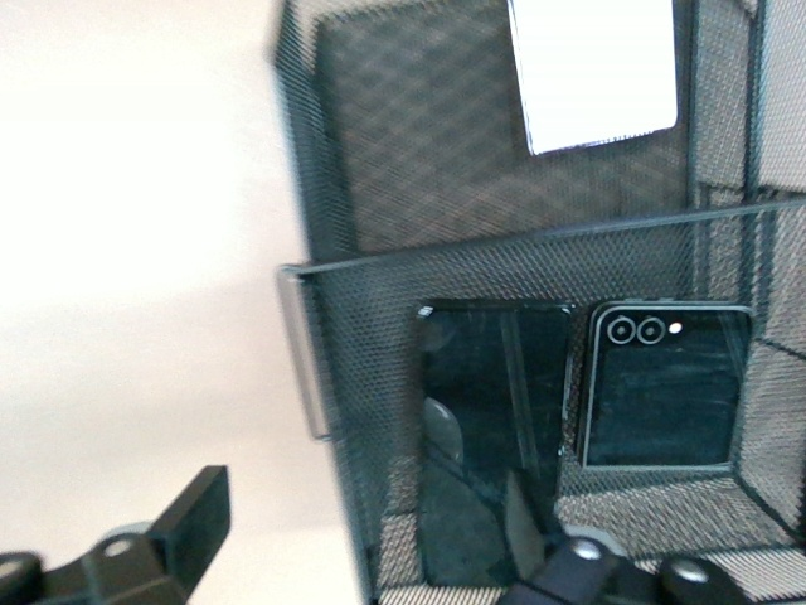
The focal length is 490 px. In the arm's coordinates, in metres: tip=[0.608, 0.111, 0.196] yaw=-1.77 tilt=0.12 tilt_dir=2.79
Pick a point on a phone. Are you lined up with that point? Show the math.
Phone: pixel (661, 396)
Where the gripper would land: (387, 373)
Error right in the image ≈ 0.129 m
Error up in the image ≈ 0.001 m
Image right, in the arm's axes = (cos(yaw), sin(yaw)) = (cos(-1.77), sin(-1.77)) = (-0.198, -0.980)
Image up, in the arm's axes = (-sin(yaw), cos(yaw)) = (0.980, -0.198)
Move = error right × image right + error up × image up = 0.129 × (-0.198, -0.980) + 0.001 × (0.980, -0.198) = (-0.025, -0.127) m
New position = tip + move = (0.608, 0.111) + (-0.025, -0.127) = (0.583, -0.016) m
Distance to move = √((-0.025)² + (-0.127)²) = 0.129 m
Lined up (within 0.02 m)? 0.129 ≥ 0.02, so no
